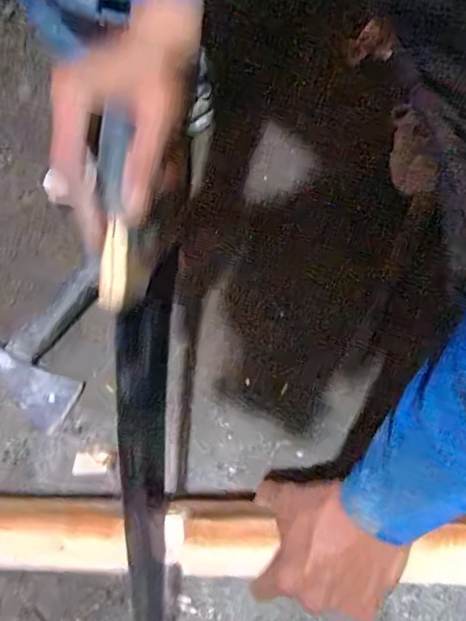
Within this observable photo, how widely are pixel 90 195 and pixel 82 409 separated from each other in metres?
0.306

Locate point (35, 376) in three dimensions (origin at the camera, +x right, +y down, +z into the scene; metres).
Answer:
(-0.222, 0.074, 0.512)

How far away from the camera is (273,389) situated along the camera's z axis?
515mm

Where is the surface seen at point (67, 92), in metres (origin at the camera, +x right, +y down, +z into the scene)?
(-0.097, -0.127, 0.265)

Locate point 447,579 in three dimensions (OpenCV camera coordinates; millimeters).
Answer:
(165, 206, 350)

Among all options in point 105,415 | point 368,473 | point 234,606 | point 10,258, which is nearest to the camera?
point 368,473

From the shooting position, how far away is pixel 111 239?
293 mm

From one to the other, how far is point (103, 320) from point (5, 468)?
189 mm

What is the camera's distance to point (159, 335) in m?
0.373

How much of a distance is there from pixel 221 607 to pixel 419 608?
0.617 feet

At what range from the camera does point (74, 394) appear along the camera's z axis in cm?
52.0

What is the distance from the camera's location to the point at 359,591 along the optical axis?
32.8 cm

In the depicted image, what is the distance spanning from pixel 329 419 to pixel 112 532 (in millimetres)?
242

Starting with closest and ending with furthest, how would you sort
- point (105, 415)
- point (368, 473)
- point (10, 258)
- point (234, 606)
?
1. point (368, 473)
2. point (234, 606)
3. point (105, 415)
4. point (10, 258)

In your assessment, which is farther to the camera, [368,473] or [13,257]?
[13,257]

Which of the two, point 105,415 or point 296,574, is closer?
point 296,574

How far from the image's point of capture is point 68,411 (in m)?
0.514

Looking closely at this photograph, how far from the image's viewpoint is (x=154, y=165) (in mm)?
280

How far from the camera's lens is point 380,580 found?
12.92 inches

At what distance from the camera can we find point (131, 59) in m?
0.278

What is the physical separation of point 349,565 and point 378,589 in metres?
0.026

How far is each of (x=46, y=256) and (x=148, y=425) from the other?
321mm

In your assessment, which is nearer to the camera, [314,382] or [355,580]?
[355,580]
